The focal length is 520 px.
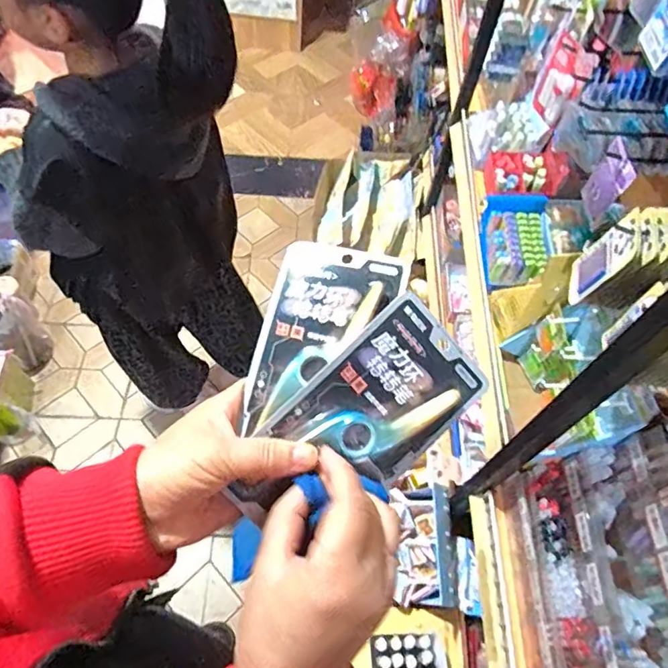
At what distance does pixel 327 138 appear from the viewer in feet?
6.61

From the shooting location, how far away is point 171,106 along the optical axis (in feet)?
2.09

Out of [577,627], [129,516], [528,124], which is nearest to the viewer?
[129,516]

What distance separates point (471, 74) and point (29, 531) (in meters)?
1.24

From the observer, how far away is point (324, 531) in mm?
263

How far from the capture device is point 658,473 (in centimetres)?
63.6

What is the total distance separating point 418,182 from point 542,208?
25.06 inches

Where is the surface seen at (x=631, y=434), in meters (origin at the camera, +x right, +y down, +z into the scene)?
(0.393, 0.133, 0.682)

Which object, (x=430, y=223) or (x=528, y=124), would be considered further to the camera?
(x=430, y=223)

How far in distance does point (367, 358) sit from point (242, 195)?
61.31 inches

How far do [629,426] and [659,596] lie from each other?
0.666 feet

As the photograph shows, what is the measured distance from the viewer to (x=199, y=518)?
30.5 centimetres

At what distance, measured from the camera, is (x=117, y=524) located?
11.64 inches

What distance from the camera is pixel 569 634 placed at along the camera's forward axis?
699 mm

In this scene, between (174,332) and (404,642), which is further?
(174,332)

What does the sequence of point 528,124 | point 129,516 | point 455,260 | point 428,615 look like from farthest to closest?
1. point 455,260
2. point 528,124
3. point 428,615
4. point 129,516

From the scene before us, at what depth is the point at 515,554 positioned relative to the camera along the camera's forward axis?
851mm

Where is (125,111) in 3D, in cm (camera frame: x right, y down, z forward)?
(-25.2, -27.0, 62.6)

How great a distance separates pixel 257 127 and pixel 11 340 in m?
1.17

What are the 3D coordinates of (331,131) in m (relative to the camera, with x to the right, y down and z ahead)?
(-0.009, -0.788, 2.012)

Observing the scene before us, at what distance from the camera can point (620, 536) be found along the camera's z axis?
699 millimetres

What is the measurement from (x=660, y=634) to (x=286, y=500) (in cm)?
59.3

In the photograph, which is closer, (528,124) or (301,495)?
(301,495)
